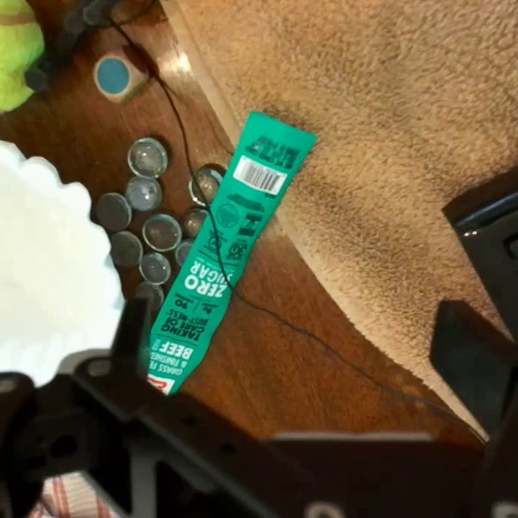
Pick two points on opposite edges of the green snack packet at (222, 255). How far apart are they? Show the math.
Physical span: about 2.9 cm
Edge pixels: (193, 241), (246, 267)
Span in pixels = sqrt((246 - 193)^2 + (267 - 241)^2) = 59 px
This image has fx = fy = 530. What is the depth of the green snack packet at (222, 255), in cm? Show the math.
Depth = focal length * physical span / span in pixels = 530 * 2.9 / 59 = 26.1 cm
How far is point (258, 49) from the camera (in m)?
0.23
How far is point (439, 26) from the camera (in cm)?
21.0
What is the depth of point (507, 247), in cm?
20.8
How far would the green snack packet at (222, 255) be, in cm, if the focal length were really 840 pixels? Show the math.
Depth = focal length * physical span / span in pixels = 840 * 2.9 / 59 = 41.3 cm
